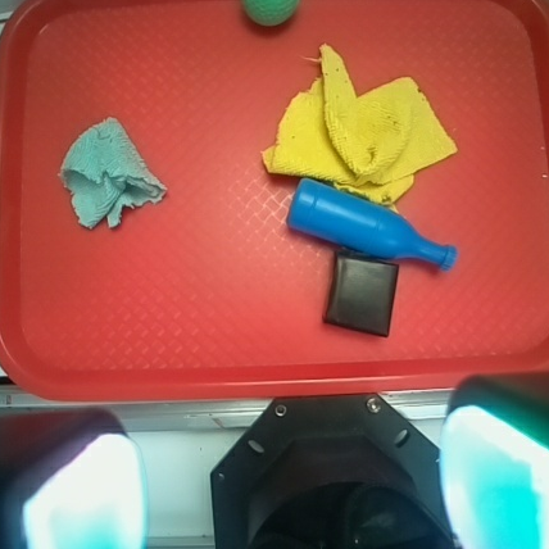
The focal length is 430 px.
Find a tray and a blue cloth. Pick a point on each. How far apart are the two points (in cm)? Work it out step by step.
Tray: pixel (228, 346), depth ≈ 27.8 cm
Blue cloth: pixel (107, 175), depth ≈ 26.1 cm
Difference in the image plane ≈ 13.2 cm
Depth difference = 27.8 - 26.1 = 1.7 cm
Distance = √(difference in the image plane² + depth difference²) = √(13.2² + 1.7²) = 13.3 cm
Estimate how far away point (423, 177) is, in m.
0.285
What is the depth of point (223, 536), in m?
0.258
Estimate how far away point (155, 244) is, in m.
0.283
